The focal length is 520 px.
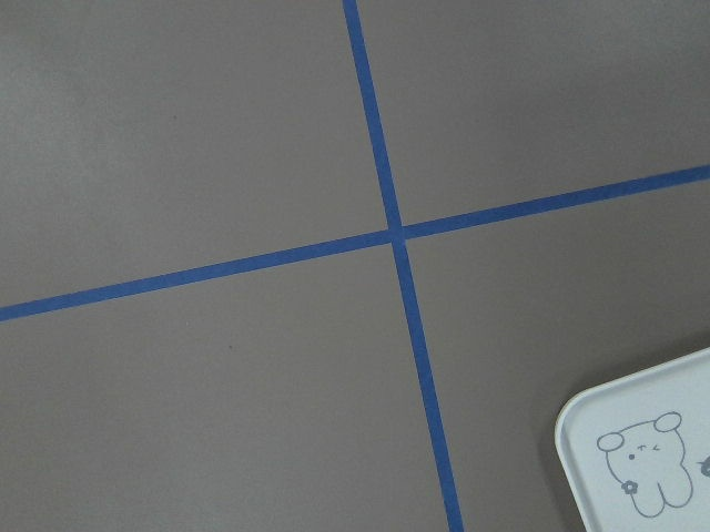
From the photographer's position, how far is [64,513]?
1.217 ft

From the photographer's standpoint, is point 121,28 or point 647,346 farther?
point 121,28

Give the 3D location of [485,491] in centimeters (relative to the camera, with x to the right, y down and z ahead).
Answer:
(9.0, 15.4, 35.7)

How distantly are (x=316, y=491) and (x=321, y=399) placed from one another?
0.211ft

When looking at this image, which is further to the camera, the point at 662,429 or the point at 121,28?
the point at 121,28

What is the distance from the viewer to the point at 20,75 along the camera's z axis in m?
0.388

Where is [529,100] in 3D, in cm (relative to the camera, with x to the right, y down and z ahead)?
(12.4, -12.0, 36.7)

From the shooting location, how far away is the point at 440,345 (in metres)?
0.363

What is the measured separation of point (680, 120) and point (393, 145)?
20.2 centimetres

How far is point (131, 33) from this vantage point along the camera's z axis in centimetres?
38.4

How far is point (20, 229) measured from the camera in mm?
382

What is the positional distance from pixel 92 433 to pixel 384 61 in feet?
1.124

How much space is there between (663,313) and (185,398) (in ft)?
1.119

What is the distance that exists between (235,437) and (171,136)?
0.732ft

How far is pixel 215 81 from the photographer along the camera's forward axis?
0.379 m

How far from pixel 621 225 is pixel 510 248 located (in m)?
0.078

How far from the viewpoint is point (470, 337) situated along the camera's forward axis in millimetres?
362

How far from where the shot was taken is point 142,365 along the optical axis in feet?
1.223

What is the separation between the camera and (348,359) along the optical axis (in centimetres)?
36.5

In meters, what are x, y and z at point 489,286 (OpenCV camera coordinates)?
(0.094, 0.012, 0.363)
